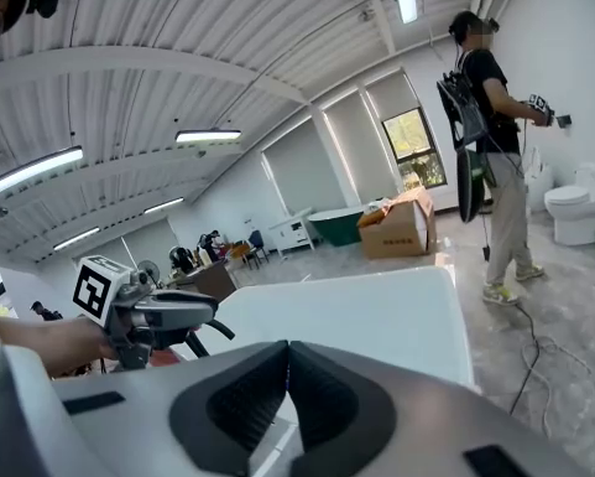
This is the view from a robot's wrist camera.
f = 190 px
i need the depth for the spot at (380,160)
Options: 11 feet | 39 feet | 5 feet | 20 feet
11 feet
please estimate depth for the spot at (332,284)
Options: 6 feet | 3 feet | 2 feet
3 feet
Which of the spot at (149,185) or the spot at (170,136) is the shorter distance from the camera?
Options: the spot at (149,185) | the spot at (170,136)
the spot at (170,136)
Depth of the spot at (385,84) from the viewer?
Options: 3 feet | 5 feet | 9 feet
9 feet
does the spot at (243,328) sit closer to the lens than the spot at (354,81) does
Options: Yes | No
Yes
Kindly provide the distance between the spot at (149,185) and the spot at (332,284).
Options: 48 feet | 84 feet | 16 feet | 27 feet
16 feet
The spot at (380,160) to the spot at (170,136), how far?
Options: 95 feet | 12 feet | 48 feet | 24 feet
12 feet
